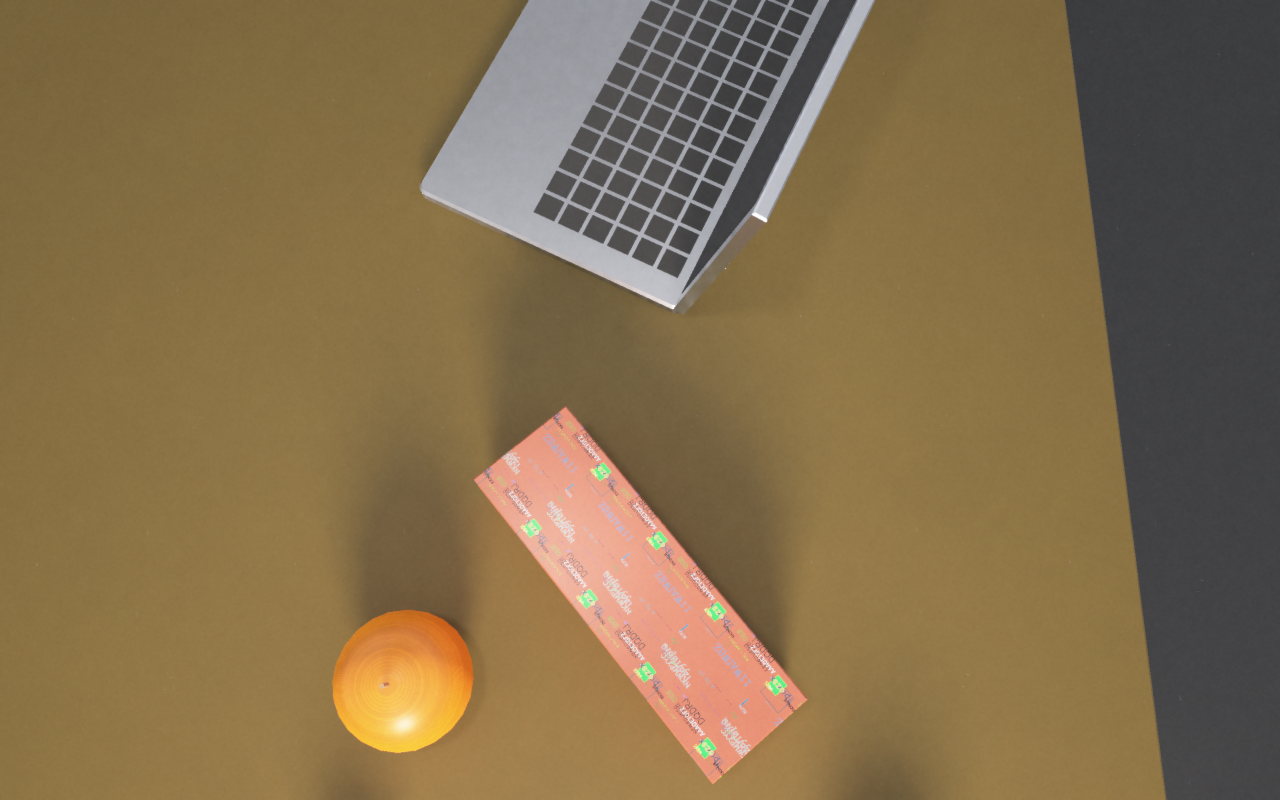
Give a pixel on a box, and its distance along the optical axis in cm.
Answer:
(641, 594), 50.5 cm

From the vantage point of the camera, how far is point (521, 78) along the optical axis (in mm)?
648

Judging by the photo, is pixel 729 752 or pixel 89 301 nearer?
pixel 729 752

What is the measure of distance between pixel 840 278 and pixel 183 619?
0.490 m

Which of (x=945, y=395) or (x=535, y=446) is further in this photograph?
(x=945, y=395)

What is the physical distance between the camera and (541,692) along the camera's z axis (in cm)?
56.3

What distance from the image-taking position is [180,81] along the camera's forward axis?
0.661m

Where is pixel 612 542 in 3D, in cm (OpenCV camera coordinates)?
(-1.6, 8.1, 51.1)

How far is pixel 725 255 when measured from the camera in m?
0.487

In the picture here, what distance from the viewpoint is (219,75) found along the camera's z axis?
2.171 ft

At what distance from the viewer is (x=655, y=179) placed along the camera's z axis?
0.629 meters

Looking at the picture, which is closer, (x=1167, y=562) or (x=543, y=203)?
(x=543, y=203)

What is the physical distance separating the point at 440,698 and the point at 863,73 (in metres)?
0.518

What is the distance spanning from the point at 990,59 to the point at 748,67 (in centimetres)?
18.2

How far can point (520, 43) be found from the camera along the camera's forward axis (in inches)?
25.76

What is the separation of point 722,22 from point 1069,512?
421 mm

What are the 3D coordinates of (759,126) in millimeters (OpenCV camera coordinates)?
(85, -195, 639)

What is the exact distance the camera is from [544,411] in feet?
1.982
